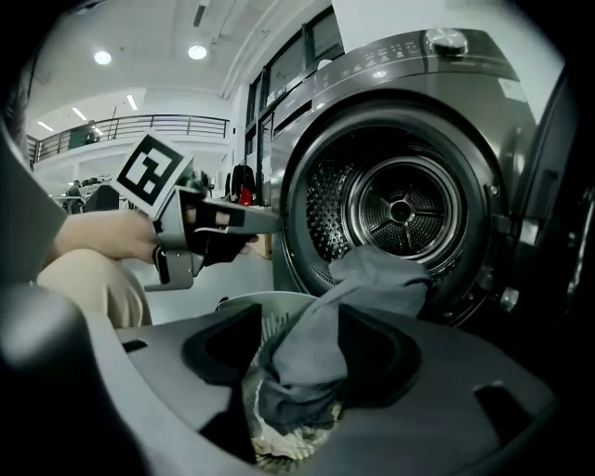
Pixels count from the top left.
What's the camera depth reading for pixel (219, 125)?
Estimated at 3832 millimeters.
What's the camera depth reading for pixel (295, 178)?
Estimated at 358 millimeters.
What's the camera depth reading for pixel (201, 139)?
Estimated at 3549 millimeters.
